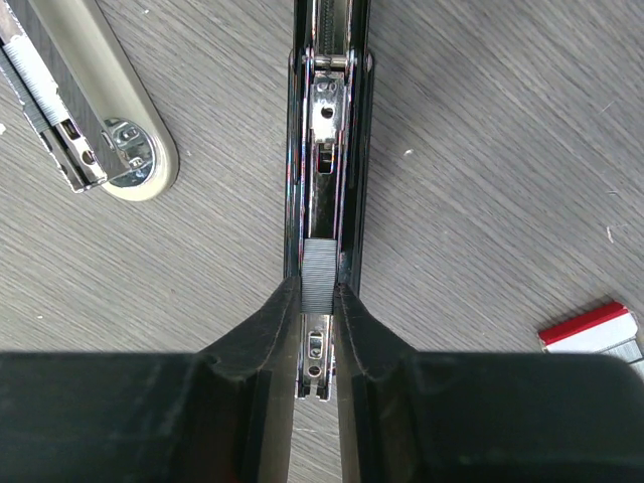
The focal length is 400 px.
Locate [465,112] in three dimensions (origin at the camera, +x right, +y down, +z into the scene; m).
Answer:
(0.055, -0.050, 0.153)

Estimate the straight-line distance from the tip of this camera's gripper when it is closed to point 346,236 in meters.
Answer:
0.02

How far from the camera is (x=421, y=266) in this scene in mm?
181

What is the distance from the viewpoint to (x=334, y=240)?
0.482 feet

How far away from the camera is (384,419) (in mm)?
47

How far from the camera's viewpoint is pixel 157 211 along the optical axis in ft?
0.58

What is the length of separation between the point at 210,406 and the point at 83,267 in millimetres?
185

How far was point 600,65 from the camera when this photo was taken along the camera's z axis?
144 mm

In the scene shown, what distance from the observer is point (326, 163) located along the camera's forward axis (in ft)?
0.46

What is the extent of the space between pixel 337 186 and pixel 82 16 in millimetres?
115

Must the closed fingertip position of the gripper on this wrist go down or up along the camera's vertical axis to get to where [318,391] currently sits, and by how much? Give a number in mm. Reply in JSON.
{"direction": "down", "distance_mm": 47}

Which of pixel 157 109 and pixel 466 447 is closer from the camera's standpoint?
pixel 466 447

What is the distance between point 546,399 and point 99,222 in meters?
0.20

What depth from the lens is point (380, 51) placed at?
0.15 m

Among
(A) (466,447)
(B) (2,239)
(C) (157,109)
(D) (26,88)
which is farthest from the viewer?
(B) (2,239)

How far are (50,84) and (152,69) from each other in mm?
37

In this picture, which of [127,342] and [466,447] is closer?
[466,447]

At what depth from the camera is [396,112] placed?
0.15 m

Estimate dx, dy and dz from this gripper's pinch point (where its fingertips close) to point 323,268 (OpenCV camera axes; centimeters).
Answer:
(0.3, -0.8, -0.1)

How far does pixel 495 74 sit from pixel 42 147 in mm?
189

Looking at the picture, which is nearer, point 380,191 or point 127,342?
point 380,191

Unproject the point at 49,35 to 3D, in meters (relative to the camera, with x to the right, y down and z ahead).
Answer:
(-0.092, -0.069, 0.132)

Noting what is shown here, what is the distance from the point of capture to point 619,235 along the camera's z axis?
169mm

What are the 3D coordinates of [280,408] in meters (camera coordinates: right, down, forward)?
(-0.008, 0.032, 0.075)

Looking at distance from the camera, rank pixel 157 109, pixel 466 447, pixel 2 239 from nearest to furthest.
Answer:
1. pixel 466 447
2. pixel 157 109
3. pixel 2 239

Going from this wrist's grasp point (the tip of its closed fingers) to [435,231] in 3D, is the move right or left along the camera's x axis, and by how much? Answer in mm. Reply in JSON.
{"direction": "right", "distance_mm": 52}

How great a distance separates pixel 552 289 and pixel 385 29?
135 mm
